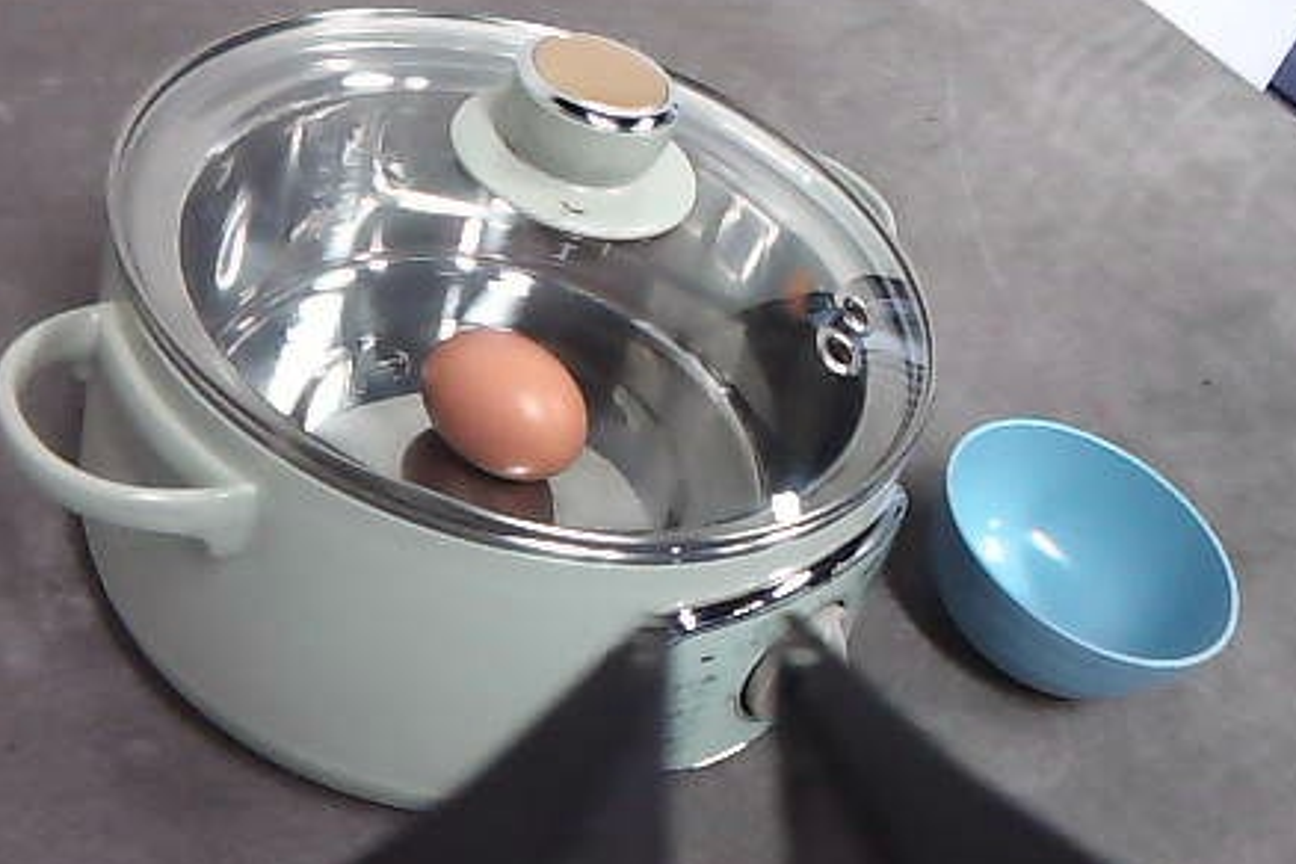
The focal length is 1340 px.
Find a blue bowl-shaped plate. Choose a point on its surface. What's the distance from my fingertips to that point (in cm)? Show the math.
Where the fingertips would meet: pixel (722, 657), depth ≈ 13.3 cm
Blue bowl-shaped plate: pixel (1090, 560), depth ≈ 54.2 cm
Ahead = object depth - fingertip depth = 54.2 - 13.3 = 40.9 cm
Right of the fingertips ≈ 14.8 cm
Down from the fingertips ≈ 4.3 cm
Straight-line distance = √(ahead² + right² + down²) = √(40.9² + 14.8² + 4.3²) = 43.7 cm
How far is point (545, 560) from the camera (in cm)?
30.6
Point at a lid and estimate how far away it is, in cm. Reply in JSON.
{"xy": [732, 267], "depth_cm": 47.5}
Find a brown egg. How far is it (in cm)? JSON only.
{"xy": [504, 406], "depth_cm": 41.2}
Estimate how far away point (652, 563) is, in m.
0.31
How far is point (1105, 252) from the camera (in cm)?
77.8
